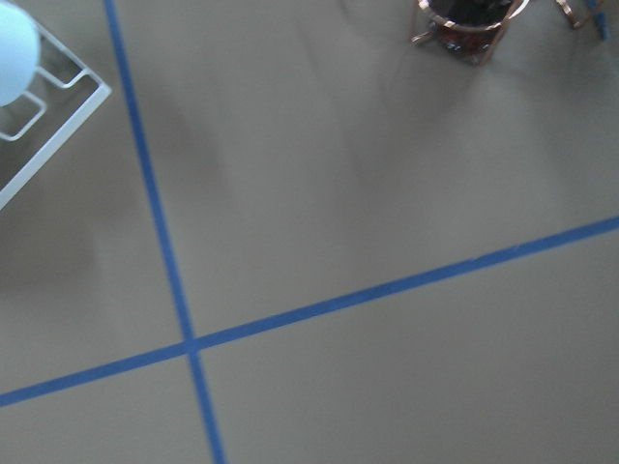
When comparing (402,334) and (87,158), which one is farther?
(87,158)

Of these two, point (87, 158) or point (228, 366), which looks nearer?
point (228, 366)

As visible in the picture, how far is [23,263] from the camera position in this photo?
1.257 ft

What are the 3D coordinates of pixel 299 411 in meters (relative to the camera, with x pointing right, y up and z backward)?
(-0.008, -0.134, -0.341)

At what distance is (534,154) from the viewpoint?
356 mm

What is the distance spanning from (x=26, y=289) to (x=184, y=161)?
0.171 m

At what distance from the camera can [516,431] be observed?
0.323 m

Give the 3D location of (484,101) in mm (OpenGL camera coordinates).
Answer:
(142, 109, -367)

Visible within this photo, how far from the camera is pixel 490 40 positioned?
34.7 centimetres

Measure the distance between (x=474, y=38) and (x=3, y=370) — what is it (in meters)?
0.461

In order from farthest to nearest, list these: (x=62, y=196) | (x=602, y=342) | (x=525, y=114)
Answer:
(x=62, y=196)
(x=525, y=114)
(x=602, y=342)

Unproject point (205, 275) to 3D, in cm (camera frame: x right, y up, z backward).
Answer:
(-8.5, -3.3, -36.6)

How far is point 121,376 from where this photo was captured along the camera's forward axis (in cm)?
35.9

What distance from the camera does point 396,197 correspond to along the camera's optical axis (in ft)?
1.185

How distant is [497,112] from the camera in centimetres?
36.5

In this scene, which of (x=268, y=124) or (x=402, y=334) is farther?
(x=268, y=124)

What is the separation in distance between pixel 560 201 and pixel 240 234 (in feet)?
0.830

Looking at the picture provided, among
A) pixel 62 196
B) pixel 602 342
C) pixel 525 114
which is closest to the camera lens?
pixel 602 342

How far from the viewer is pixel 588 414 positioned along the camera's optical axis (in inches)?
12.62

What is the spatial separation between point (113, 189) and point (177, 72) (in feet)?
0.386

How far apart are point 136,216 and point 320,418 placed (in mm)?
222

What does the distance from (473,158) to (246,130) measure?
0.189 meters

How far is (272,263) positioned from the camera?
0.362 meters
